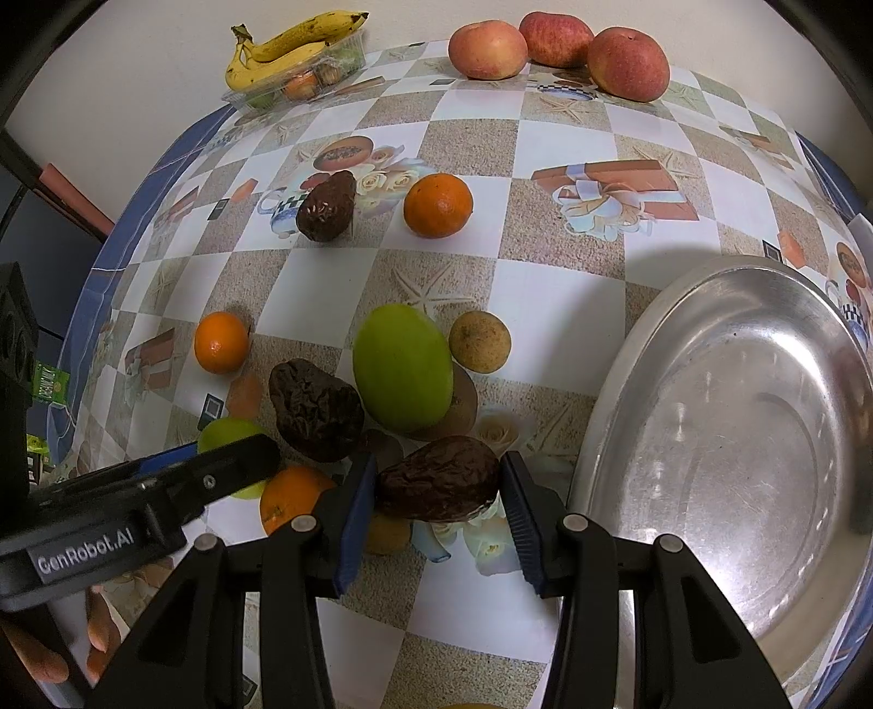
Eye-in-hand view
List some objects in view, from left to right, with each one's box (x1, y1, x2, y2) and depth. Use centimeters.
green fruit: [352, 304, 453, 433]; 11.8 cm
small brown round fruit: [365, 512, 411, 555]; 12.0 cm
small brown round fruit: [403, 173, 474, 238]; 14.6 cm
small brown round fruit: [449, 311, 511, 374]; 12.8 cm

